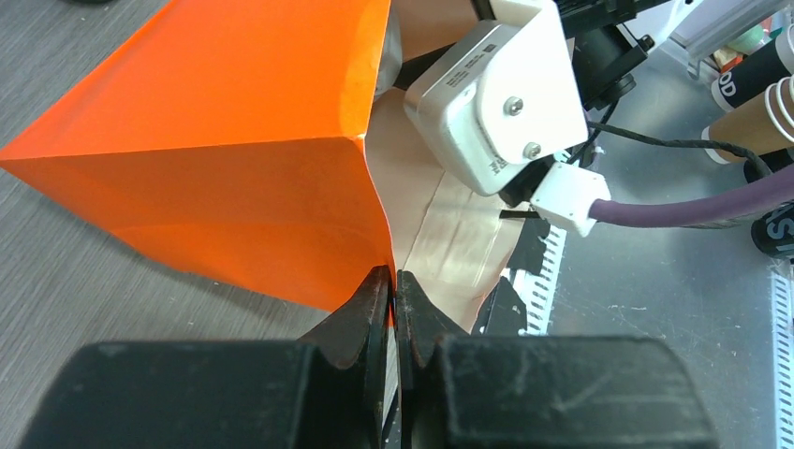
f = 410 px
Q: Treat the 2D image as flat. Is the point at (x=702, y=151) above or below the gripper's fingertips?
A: above
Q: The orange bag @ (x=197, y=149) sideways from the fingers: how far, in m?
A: left by 0.066
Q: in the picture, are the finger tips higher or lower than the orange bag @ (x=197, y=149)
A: lower
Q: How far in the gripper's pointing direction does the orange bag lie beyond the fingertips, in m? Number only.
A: 0.027
